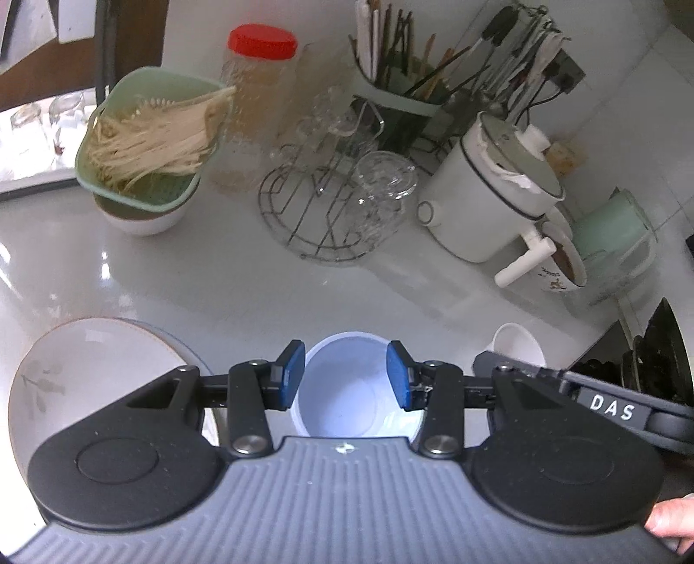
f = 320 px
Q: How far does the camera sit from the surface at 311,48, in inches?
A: 15.3in
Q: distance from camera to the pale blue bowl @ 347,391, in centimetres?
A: 31.5cm
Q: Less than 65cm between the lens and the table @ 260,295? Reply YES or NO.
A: YES
